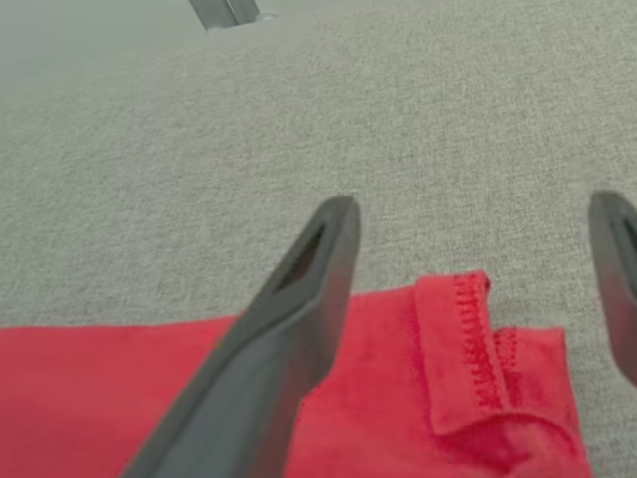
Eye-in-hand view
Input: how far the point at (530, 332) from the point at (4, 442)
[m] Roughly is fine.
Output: 0.14
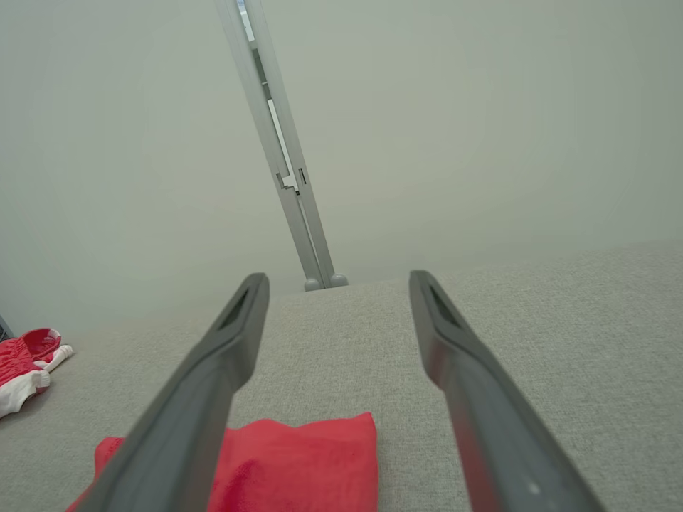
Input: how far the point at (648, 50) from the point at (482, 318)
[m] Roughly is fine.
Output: 0.62
